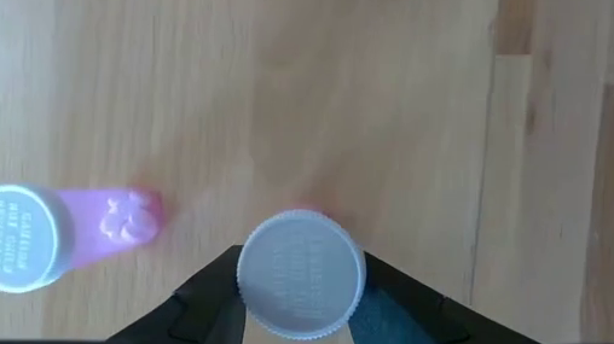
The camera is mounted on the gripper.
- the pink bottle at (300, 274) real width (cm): 2.7
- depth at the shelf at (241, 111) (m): 0.144
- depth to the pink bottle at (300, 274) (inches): 3.2
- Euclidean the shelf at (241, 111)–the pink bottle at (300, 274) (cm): 8.0
